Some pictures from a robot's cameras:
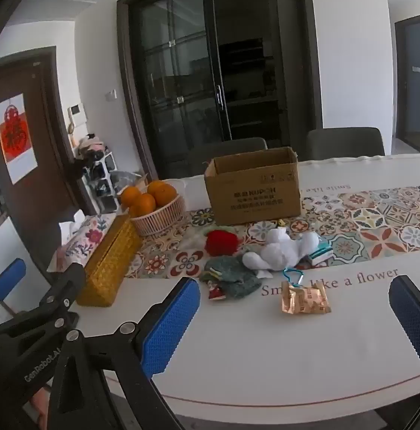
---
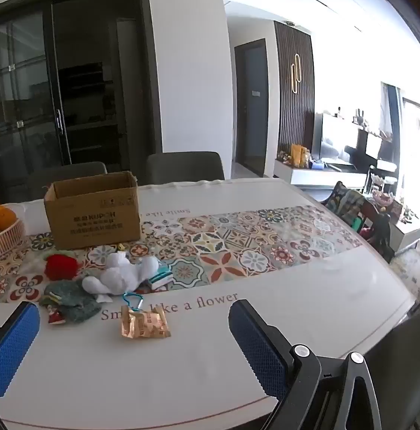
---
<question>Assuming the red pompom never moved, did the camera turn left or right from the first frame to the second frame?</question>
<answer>Right.</answer>
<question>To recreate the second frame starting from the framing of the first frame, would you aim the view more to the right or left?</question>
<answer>Right.</answer>
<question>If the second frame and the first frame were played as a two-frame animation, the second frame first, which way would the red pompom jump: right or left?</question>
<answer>Right.</answer>
